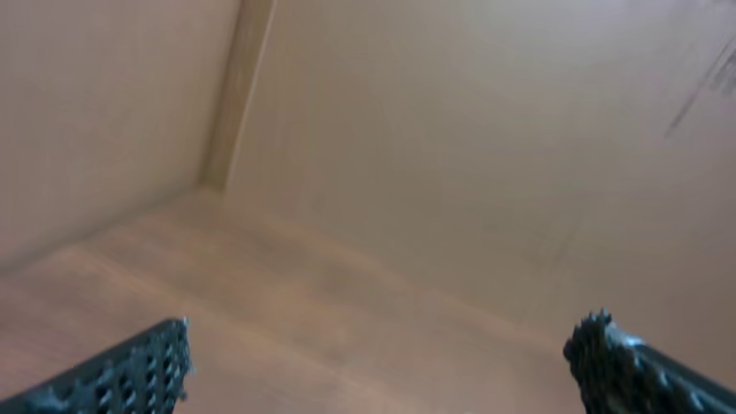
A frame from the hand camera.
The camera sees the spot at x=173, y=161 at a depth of 85 cm.
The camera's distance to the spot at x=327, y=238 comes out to 94 cm.
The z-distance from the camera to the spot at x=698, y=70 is 69 cm.
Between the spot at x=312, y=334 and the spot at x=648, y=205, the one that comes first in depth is the spot at x=312, y=334.
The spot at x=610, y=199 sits 79 cm from the camera.
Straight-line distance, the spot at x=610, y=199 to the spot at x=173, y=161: 97 cm.
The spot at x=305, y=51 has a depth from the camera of 83 cm.
